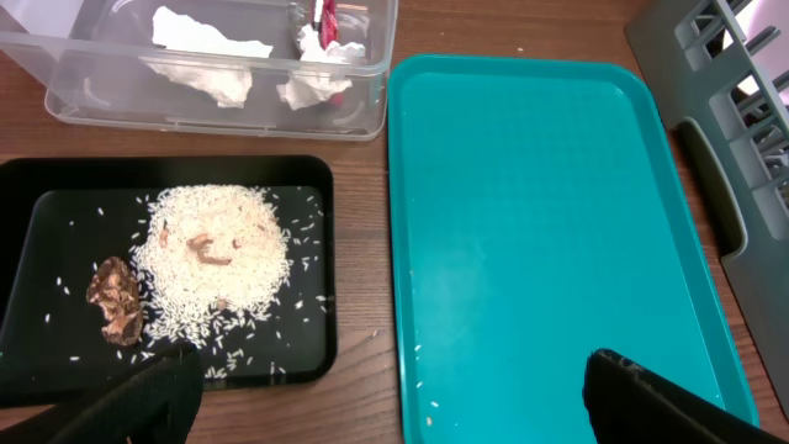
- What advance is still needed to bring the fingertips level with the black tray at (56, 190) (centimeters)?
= 25.2
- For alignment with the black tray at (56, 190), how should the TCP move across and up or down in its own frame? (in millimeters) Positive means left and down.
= (298, 55)
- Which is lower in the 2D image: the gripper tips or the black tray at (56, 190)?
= the gripper tips
